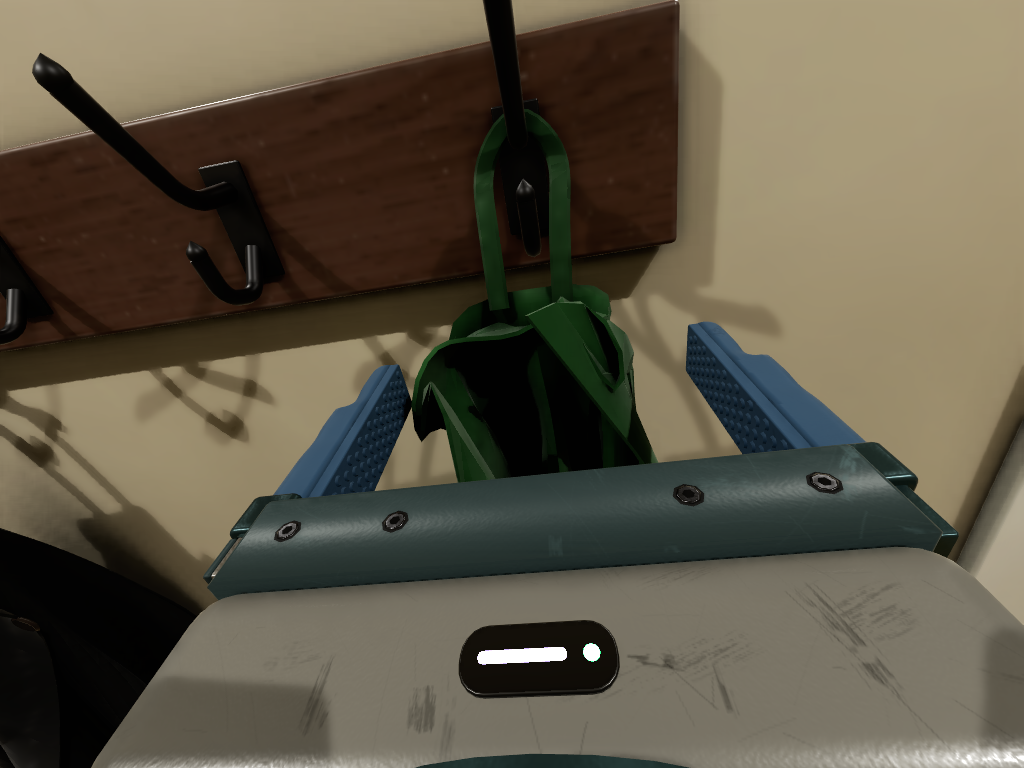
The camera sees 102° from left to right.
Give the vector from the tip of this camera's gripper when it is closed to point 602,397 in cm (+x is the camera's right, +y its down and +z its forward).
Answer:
(2.2, 1.2, -1.1)

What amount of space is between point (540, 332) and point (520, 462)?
12.3cm

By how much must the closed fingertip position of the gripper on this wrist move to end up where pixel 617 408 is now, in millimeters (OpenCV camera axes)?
(29, 16, -5)

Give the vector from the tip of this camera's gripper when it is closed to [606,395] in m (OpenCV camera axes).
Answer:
(0.024, 0.011, -0.010)

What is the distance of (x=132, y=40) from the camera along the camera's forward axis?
200 mm

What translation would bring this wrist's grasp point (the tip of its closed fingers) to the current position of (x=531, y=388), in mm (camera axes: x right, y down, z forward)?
(-3, 9, 22)

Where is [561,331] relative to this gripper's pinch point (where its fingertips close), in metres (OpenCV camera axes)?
(0.005, -0.011, -0.023)

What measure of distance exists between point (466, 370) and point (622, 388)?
0.07m

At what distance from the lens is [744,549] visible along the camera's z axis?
58 millimetres

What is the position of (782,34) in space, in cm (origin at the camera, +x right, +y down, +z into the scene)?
(12.5, -16.1, 19.0)

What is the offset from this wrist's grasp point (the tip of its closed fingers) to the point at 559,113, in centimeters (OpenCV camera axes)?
(1.1, -11.9, 2.9)

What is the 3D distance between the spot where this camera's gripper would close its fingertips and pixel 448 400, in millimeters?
41

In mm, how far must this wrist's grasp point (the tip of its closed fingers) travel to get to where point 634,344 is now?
121

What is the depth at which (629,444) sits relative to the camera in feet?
0.54

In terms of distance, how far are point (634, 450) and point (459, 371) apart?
0.08 meters

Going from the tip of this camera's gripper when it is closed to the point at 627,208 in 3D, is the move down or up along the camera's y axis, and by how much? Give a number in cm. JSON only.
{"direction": "up", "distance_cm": 8.2}

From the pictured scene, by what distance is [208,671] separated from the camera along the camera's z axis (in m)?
0.06

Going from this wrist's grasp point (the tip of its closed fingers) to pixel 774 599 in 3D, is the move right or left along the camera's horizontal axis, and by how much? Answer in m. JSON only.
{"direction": "right", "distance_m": 0.021}

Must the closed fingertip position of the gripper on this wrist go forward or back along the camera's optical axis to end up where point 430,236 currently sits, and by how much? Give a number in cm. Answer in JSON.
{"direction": "forward", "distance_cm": 5.6}

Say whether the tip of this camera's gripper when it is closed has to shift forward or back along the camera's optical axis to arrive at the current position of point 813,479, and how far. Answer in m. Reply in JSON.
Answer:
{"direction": "back", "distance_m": 0.098}
